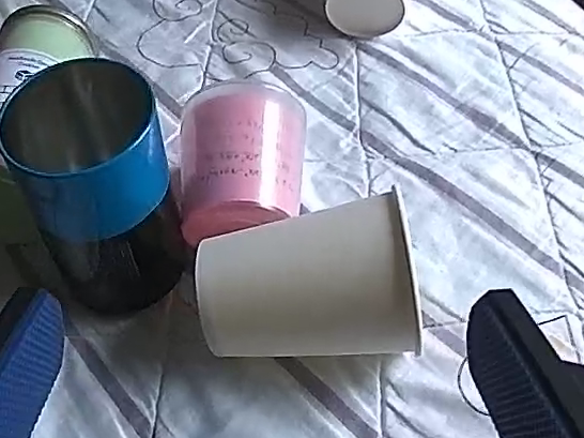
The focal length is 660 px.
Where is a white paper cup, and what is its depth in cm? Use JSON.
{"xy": [324, 283], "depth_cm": 25.5}
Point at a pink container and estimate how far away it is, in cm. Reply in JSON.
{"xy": [241, 133], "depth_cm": 32.1}
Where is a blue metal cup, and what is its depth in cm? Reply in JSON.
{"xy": [80, 133], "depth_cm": 26.1}
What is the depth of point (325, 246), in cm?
26.0
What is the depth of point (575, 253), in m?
0.32
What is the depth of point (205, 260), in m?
0.27
